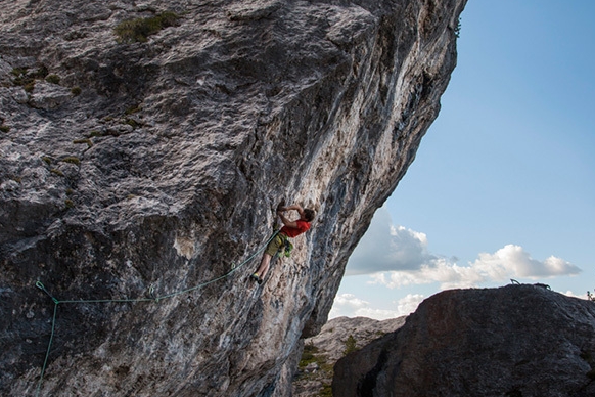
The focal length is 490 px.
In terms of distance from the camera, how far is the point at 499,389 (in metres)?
14.8

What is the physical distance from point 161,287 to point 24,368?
8.14 ft

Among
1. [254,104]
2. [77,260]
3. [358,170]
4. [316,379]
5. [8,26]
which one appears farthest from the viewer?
[316,379]

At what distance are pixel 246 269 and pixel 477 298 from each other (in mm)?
9830

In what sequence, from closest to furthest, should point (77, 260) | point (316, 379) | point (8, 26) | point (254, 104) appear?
point (77, 260) → point (254, 104) → point (8, 26) → point (316, 379)

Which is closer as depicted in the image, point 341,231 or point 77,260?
point 77,260

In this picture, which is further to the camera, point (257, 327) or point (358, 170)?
point (358, 170)

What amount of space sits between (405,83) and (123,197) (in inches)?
486

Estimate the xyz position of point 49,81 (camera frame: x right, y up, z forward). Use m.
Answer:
(-5.85, 2.76, 11.42)

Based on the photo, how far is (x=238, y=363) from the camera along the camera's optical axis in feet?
41.5

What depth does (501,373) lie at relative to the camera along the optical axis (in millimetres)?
15028

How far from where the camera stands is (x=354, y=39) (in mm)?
12337

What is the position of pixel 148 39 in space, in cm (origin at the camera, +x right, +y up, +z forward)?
(-377, 403, 1230)

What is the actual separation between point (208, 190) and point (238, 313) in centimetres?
340

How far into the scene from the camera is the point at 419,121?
2213 centimetres

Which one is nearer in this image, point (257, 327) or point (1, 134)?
point (1, 134)

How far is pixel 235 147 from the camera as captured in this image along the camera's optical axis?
989 centimetres

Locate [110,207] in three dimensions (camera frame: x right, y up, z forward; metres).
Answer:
(-3.45, -0.16, 8.98)

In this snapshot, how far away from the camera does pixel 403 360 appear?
56.4 ft

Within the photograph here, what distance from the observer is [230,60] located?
11.7 meters

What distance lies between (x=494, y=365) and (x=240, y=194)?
34.3 feet

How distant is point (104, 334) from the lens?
334 inches

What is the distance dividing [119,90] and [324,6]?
5929mm
